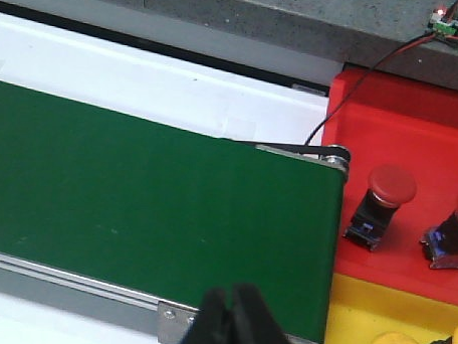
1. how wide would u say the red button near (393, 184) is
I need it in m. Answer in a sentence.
To grasp the red button near (393, 184), the gripper must open about 0.037 m.
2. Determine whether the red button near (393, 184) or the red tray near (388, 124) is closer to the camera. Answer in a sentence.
Of the red button near (393, 184) and the red tray near (388, 124), the camera is closer to the red button.
